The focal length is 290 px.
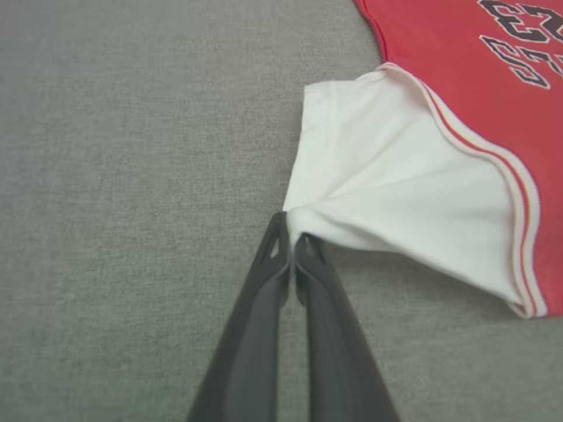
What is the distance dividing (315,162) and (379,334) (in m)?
0.082

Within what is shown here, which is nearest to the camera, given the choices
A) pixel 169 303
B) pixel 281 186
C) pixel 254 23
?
pixel 169 303

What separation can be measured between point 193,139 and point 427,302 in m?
0.141

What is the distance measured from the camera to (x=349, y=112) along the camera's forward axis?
157mm

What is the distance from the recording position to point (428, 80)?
0.604 ft

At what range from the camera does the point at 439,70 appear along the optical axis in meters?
0.191

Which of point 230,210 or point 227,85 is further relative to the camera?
point 227,85

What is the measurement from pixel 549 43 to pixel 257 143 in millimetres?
263

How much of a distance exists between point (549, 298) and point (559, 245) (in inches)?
0.98

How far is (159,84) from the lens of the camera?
172 mm

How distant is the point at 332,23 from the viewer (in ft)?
0.703

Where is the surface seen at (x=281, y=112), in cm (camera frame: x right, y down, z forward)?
(0.0, -5.8, 16.6)

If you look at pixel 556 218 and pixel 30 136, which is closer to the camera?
pixel 556 218

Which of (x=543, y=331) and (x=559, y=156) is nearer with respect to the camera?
(x=543, y=331)

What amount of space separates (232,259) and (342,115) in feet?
0.316

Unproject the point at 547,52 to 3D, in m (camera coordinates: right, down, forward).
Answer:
(0.211, -0.126, 0.213)

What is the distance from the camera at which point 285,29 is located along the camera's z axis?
0.206 metres

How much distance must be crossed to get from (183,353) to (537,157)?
0.199 m

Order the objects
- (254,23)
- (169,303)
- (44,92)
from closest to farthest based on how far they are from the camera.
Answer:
(169,303), (44,92), (254,23)

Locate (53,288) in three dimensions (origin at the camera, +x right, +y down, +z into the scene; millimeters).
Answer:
(-97, 33, 119)

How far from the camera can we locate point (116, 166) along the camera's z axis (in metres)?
0.145

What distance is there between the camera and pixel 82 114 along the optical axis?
0.160 m

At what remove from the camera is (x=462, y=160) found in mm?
141
